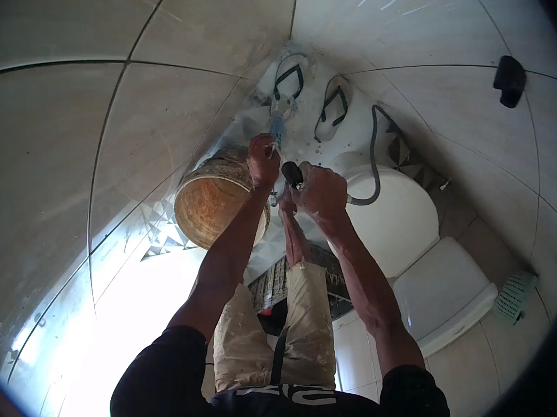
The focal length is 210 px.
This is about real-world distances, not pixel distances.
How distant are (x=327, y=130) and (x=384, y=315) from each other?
72.7cm

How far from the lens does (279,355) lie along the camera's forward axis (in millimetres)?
437

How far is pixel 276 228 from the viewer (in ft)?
3.703

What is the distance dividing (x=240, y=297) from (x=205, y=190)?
47.5 cm

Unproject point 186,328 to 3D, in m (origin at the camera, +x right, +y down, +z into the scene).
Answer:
(-0.120, 0.173, 0.244)

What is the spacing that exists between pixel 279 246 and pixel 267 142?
0.810 m

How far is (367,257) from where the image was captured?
34.8 centimetres

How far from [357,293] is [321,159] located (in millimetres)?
665

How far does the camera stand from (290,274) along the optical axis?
2.136 feet

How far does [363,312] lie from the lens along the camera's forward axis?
33.8 cm

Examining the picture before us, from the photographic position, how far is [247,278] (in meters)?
1.333

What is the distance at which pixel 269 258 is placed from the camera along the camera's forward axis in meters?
1.230

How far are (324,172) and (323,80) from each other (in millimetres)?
573

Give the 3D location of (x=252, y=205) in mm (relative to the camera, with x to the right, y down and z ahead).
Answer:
(-53, -6, 433)

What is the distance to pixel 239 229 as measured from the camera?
394mm

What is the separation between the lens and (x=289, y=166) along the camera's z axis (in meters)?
0.391

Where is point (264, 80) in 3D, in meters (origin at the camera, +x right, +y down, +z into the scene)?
(-0.049, -0.492, 0.715)
